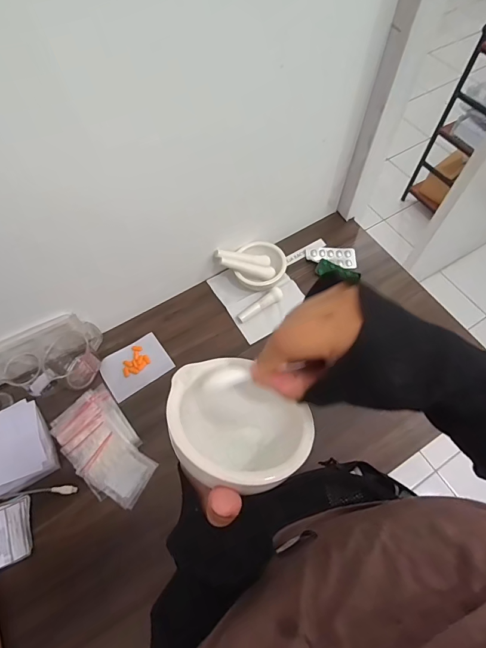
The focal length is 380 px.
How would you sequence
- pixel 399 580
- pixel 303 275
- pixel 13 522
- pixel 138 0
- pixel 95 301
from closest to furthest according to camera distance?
pixel 399 580, pixel 138 0, pixel 13 522, pixel 95 301, pixel 303 275

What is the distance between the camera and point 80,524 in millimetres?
540

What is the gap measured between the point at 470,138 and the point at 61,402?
5.198ft

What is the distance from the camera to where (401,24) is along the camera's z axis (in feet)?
1.588

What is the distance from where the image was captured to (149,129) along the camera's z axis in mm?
578

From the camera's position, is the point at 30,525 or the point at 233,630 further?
the point at 30,525

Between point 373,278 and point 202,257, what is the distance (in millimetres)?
326

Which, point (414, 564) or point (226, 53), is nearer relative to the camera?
point (414, 564)

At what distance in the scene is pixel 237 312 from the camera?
68.7cm

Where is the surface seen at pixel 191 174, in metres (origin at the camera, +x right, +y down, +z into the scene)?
(-0.086, -0.251, 0.622)

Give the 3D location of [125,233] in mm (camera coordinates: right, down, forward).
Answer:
(-202, -156, 643)

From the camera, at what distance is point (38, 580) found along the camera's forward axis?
20.01 inches

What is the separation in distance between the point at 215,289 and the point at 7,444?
0.423m

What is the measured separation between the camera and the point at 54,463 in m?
0.566

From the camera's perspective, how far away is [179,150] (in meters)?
0.597

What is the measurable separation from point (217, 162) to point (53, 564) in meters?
0.636

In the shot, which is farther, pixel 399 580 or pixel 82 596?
pixel 82 596

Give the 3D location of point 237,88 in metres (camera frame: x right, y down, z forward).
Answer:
(-0.008, -0.343, 0.538)

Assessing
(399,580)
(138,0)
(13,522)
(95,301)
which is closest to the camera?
(399,580)

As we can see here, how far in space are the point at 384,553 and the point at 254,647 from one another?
87mm

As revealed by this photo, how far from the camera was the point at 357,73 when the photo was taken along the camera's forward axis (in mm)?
524

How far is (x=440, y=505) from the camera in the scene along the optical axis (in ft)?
0.770

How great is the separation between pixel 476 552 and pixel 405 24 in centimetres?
58.8
